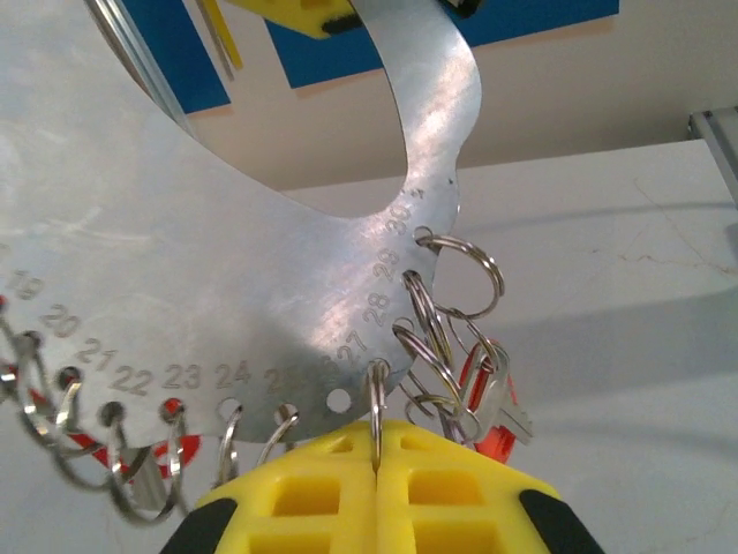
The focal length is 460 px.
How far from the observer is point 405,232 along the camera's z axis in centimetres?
9.0

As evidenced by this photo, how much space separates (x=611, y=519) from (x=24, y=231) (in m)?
0.284

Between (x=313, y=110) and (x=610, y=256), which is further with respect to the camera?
(x=313, y=110)

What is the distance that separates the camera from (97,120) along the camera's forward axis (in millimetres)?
82

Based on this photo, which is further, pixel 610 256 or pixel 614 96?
pixel 614 96

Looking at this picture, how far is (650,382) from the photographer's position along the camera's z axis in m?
0.290

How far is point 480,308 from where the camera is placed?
0.384m

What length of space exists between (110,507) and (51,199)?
1.173 feet

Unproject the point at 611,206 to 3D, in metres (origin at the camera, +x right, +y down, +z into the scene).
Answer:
(0.234, -0.068, 0.435)

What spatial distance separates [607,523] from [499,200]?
0.339 metres

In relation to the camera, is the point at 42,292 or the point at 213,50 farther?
the point at 213,50

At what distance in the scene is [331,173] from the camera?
72.9 cm

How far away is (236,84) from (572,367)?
0.608 meters

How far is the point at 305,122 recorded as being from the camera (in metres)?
0.683

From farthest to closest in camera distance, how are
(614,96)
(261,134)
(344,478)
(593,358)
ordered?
(261,134)
(614,96)
(593,358)
(344,478)

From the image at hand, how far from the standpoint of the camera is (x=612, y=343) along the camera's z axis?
1.052 ft

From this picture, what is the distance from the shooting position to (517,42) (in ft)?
1.733

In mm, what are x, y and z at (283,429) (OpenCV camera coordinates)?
(-15, 27, 81)

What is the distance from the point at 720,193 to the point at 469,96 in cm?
42.4

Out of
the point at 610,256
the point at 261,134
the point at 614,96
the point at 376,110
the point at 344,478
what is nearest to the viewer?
the point at 344,478

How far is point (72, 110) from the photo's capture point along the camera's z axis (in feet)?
0.266

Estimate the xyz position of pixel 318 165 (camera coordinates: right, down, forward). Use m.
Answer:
(-0.081, -0.177, 0.725)

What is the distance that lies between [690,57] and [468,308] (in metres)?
0.387

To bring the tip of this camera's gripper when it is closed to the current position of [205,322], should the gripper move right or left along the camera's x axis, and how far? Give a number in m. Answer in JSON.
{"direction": "left", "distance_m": 0.031}

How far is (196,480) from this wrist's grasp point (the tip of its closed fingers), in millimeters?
303

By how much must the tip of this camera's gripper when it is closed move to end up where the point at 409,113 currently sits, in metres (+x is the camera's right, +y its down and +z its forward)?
(0.007, -0.070, 0.004)

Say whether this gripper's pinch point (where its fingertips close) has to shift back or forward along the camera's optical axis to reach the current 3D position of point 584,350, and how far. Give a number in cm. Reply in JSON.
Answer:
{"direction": "forward", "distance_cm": 23.0}
